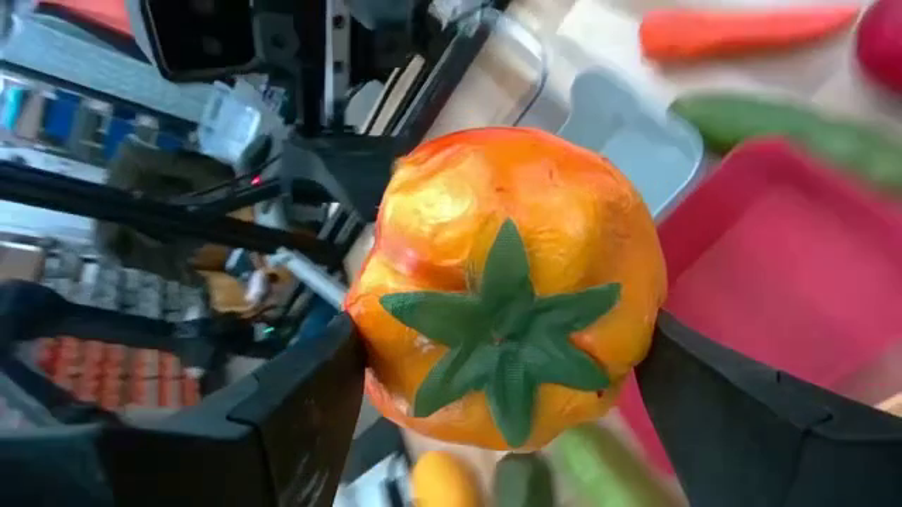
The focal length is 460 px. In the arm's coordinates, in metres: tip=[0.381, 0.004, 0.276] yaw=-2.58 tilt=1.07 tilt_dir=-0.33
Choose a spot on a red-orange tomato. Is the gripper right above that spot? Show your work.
Red-orange tomato: pixel (509, 288)
Spot straight below the gripper: (501, 333)
Error right in the picture ~ 0.020 m
Error up in the picture ~ 0.003 m
Picture right, in the arm's axes = (cos(yaw), sin(yaw)) = (cos(-2.58), sin(-2.58)) = (-0.846, -0.533)
Picture up, in the arm's axes = (-sin(yaw), cos(yaw)) = (0.533, -0.846)
Move = error right * picture right + error up * picture up = 0.020 * (-0.846, -0.533) + 0.003 * (0.533, -0.846) = (-0.015, -0.013) m
New position = tip + move = (0.381, 0.004) + (-0.015, -0.013) = (0.366, -0.009) m
Length of the move = sqrt((-0.015)**2 + (-0.013)**2) = 0.01985 m
Lined up (within 0.02 m)? 0.01985 < 0.02, so yes
